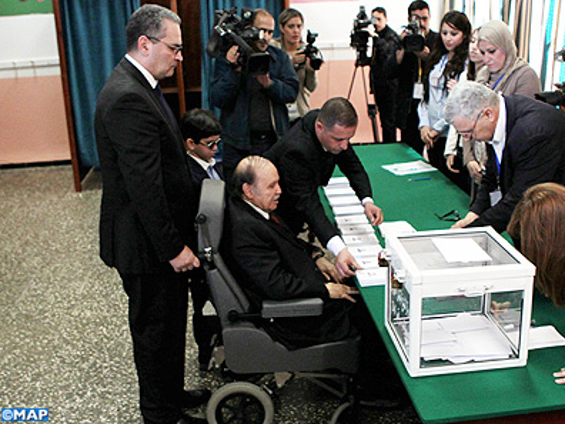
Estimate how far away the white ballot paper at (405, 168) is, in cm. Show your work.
Endpoints: (381, 166), (436, 170)
Actual size ≈ 32.3 cm
Size in pixels = √((436 - 381)² + (170 - 166)²) = 55 px
Focal length ≈ 650 px
Distance = focal length × actual size / size in pixels = 650 × 32.3 / 55 = 381.7 cm
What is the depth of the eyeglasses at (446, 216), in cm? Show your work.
Endpoints: (437, 219), (459, 214)
Actual size ≈ 10.7 cm
Size in pixels = √((459 - 437)² + (219 - 214)²) = 23 px
Distance = focal length × actual size / size in pixels = 650 × 10.7 / 23 = 302.4 cm
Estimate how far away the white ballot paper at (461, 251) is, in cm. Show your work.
Endpoints: (432, 239), (491, 259)
Actual size ≈ 18.5 cm
Size in pixels = √((491 - 432)² + (259 - 239)²) = 62 px
Distance = focal length × actual size / size in pixels = 650 × 18.5 / 62 = 194.0 cm
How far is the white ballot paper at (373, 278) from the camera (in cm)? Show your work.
Endpoints: (356, 278), (387, 275)
Actual size ≈ 11.7 cm
Size in pixels = √((387 - 356)² + (278 - 275)²) = 31 px
Distance = focal length × actual size / size in pixels = 650 × 11.7 / 31 = 245.3 cm
